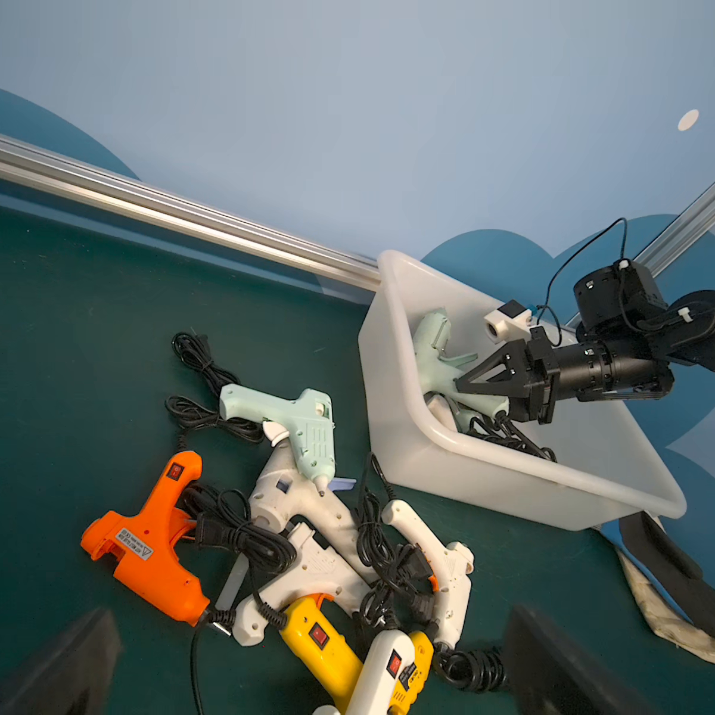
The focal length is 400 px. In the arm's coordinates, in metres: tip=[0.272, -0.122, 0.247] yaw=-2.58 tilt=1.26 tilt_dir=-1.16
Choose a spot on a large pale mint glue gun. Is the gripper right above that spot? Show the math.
Large pale mint glue gun: at (439, 368)
Spot straight below the gripper: below the image
Error right in the image ≈ 0.245 m
Error up in the image ≈ 0.322 m
Image right, in the arm's axes = (cos(yaw), sin(yaw)) = (cos(-2.58), sin(-2.58)) = (-0.846, -0.533)
Image up, in the arm's axes = (-sin(yaw), cos(yaw)) = (0.533, -0.846)
Move = error right × image right + error up × image up = 0.245 × (-0.846, -0.533) + 0.322 × (0.533, -0.846) = (-0.036, -0.403) m
Target = tip + move = (0.272, -0.122) + (-0.036, -0.403) = (0.236, -0.525) m
Distance to move = √((-0.036)² + (-0.403)²) = 0.405 m
Lined up (within 0.02 m)? 0.405 ≥ 0.02, so no
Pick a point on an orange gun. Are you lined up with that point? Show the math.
Orange gun: at (141, 537)
Spot straight below the gripper: below the image
Error right in the image ≈ -0.041 m
Error up in the image ≈ 0.090 m
Image right, in the arm's axes = (cos(yaw), sin(yaw)) = (cos(-2.58), sin(-2.58)) = (-0.846, -0.533)
Image up, in the arm's axes = (-sin(yaw), cos(yaw)) = (0.533, -0.846)
Move = error right × image right + error up × image up = -0.041 × (-0.846, -0.533) + 0.090 × (0.533, -0.846) = (0.083, -0.054) m
Target = tip + move = (0.272, -0.122) + (0.083, -0.054) = (0.355, -0.176) m
Distance to move = √(0.083² + (-0.054)²) = 0.099 m
Lined up (within 0.02 m)? 0.099 ≥ 0.02, so no
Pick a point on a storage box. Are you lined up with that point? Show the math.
Storage box: at (431, 468)
Spot straight below the gripper: below the image
Error right in the image ≈ 0.214 m
Error up in the image ≈ 0.192 m
Image right, in the arm's axes = (cos(yaw), sin(yaw)) = (cos(-2.58), sin(-2.58)) = (-0.846, -0.533)
Image up, in the arm's axes = (-sin(yaw), cos(yaw)) = (0.533, -0.846)
Move = error right × image right + error up × image up = 0.214 × (-0.846, -0.533) + 0.192 × (0.533, -0.846) = (-0.079, -0.276) m
Target = tip + move = (0.272, -0.122) + (-0.079, -0.276) = (0.193, -0.398) m
Distance to move = √((-0.079)² + (-0.276)²) = 0.287 m
Lined up (within 0.02 m)? 0.287 ≥ 0.02, so no
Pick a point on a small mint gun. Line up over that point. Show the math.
Small mint gun: at (300, 420)
Spot straight below the gripper: below the image
Error right in the image ≈ 0.063 m
Error up in the image ≈ 0.192 m
Image right, in the arm's axes = (cos(yaw), sin(yaw)) = (cos(-2.58), sin(-2.58)) = (-0.846, -0.533)
Image up, in the arm's axes = (-sin(yaw), cos(yaw)) = (0.533, -0.846)
Move = error right × image right + error up × image up = 0.063 × (-0.846, -0.533) + 0.192 × (0.533, -0.846) = (0.049, -0.196) m
Target = tip + move = (0.272, -0.122) + (0.049, -0.196) = (0.321, -0.318) m
Distance to move = √(0.049² + (-0.196)²) = 0.202 m
Lined up already (within 0.02 m)? 0.202 ≥ 0.02, so no
